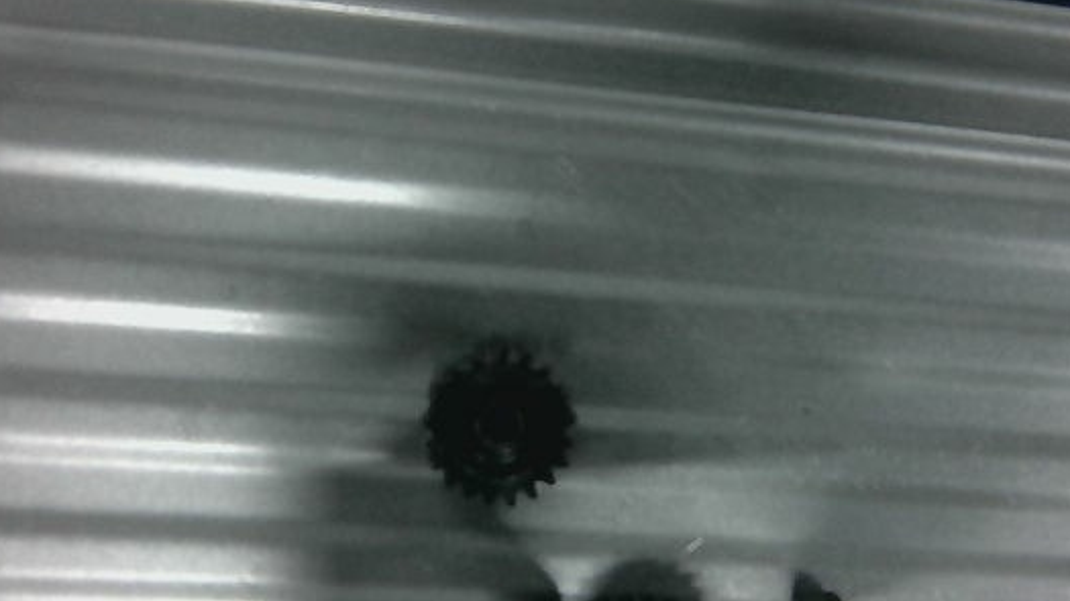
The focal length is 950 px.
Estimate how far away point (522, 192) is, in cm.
13.8
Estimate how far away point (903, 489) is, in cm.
15.1
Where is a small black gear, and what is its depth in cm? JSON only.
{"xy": [500, 420], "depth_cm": 13.2}
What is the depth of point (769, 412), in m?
0.147
